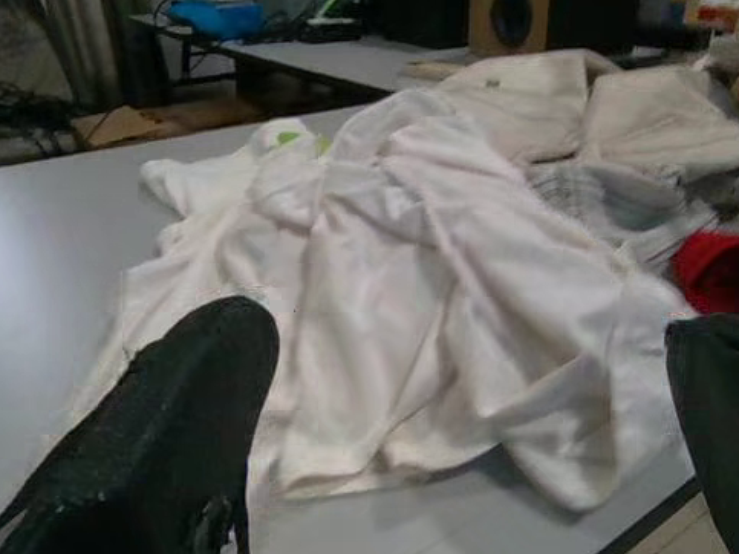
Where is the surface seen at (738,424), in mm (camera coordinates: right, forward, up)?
(47, 76, -19)

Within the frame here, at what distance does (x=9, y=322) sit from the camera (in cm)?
43.1

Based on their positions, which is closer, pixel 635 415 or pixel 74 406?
pixel 635 415

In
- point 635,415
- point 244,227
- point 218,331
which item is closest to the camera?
point 218,331

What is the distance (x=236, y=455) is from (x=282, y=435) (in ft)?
0.716

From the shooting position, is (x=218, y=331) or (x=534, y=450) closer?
(x=218, y=331)

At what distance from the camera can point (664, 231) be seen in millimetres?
373

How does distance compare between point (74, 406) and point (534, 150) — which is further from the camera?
point (534, 150)

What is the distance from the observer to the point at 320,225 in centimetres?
37.4

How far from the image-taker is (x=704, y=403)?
0.086 meters

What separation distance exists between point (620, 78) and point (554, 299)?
1.207 ft

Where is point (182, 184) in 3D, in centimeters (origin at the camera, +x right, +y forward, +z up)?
(-17.4, 61.3, 8.7)

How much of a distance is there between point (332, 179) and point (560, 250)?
0.542 feet

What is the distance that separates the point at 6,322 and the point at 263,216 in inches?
7.24

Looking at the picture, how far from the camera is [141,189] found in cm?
65.1

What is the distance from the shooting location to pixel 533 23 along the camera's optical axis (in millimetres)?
1152

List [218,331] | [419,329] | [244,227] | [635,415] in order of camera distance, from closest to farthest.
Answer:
[218,331]
[635,415]
[419,329]
[244,227]

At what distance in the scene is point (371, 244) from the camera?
0.357m

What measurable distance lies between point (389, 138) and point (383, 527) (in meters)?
0.252

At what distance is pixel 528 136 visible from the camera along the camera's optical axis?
0.473 metres

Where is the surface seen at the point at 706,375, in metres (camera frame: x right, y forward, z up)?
(0.047, 0.085, -0.014)

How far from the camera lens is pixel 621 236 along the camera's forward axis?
366 mm

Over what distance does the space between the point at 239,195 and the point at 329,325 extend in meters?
0.289
